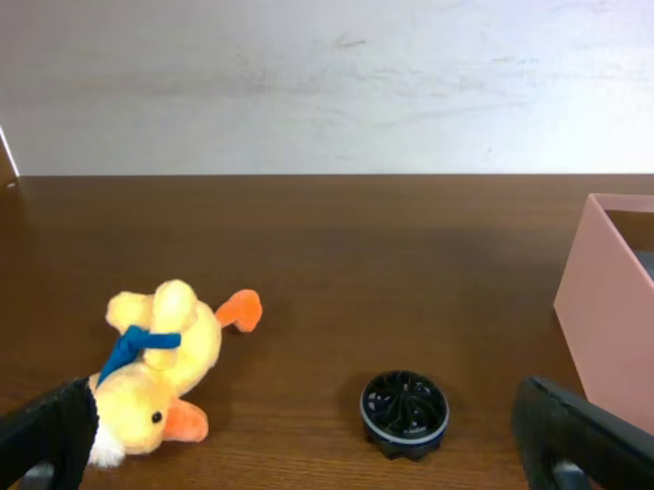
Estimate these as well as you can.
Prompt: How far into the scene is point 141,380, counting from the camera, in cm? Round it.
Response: Its depth is about 25 centimeters.

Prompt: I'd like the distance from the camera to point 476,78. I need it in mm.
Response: About 549 millimeters.

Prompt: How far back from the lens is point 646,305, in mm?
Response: About 240 millimeters from the camera.

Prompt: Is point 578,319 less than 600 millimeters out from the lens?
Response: Yes

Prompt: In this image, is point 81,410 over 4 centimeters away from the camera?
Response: Yes

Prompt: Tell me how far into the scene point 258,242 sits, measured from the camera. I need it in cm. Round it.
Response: I'd estimate 48 centimeters.

